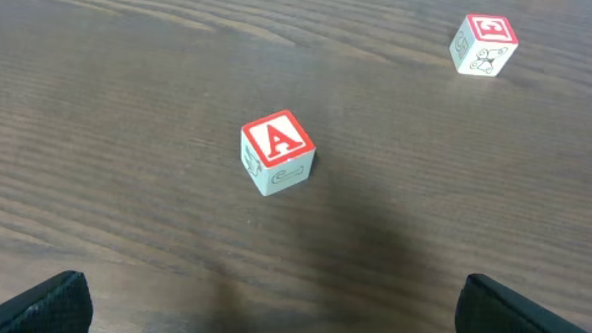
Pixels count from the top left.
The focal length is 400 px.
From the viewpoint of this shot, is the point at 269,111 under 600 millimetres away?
yes
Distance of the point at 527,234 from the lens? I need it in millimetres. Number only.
231
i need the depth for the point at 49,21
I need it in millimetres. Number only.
281
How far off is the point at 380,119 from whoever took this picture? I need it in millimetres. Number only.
265
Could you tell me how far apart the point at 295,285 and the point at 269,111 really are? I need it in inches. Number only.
4.4
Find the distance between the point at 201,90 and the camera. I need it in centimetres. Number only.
26.1
